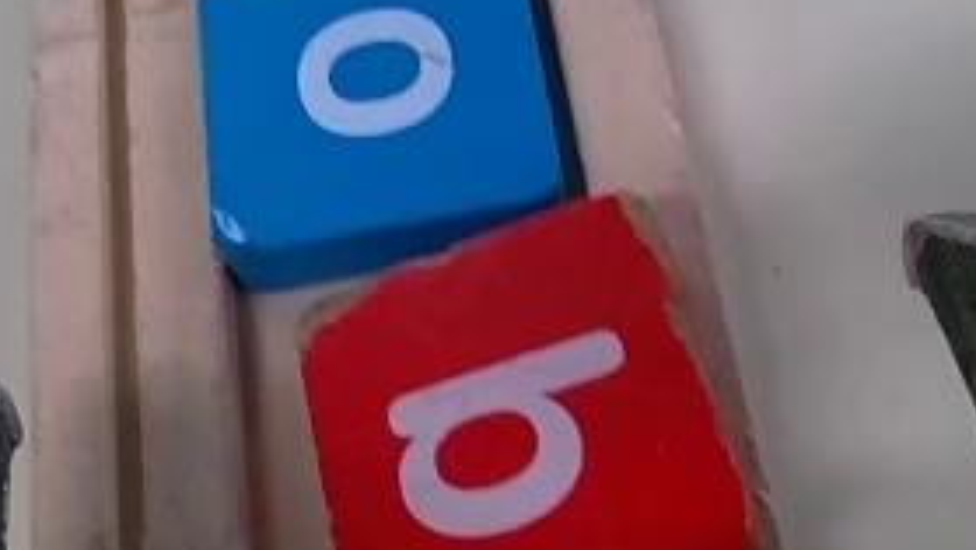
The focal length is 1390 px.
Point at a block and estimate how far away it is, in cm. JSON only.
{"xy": [533, 478], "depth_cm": 10.0}
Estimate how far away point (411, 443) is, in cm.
10.3
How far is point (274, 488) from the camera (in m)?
0.112
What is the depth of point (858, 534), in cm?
10.5
